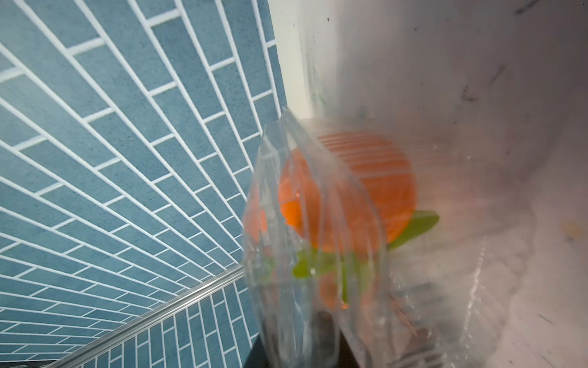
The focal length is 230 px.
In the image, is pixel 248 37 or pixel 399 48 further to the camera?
pixel 248 37

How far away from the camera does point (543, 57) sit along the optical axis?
0.215 ft

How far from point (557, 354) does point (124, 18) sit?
1.279 ft

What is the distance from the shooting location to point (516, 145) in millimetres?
80

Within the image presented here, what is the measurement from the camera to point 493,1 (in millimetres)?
72

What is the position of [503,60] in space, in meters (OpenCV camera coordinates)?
(0.068, -0.037, 0.075)

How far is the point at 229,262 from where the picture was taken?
68.8 cm

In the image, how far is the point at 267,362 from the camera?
0.069 m

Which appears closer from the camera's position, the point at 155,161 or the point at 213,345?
the point at 155,161

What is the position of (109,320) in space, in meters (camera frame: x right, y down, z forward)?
(-0.508, 0.351, 0.609)

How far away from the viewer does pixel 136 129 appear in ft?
1.028

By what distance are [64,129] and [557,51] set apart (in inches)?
16.16

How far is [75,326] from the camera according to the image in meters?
0.560

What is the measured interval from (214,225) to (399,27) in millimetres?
511

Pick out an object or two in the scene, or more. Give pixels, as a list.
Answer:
- orange (348, 193)

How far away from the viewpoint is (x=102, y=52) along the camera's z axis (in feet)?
0.805

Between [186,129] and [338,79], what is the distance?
0.838 ft

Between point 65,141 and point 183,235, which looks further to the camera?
point 183,235
